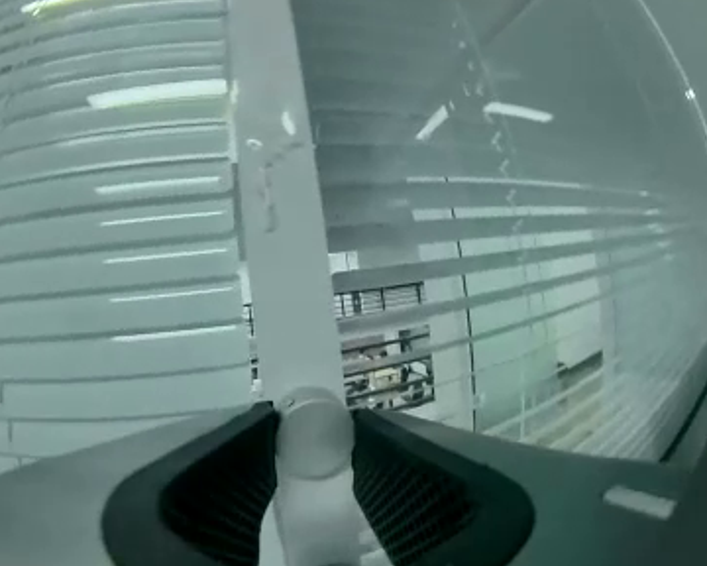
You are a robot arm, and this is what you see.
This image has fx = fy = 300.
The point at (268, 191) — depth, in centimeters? 10.7 centimeters.
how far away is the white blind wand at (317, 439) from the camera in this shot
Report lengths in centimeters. 10.2 centimeters.
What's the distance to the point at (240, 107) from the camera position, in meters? 0.104 meters.
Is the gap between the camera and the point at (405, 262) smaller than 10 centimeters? Nope.
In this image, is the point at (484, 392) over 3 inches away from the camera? Yep.
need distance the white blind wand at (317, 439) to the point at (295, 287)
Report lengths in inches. 2.2 inches.
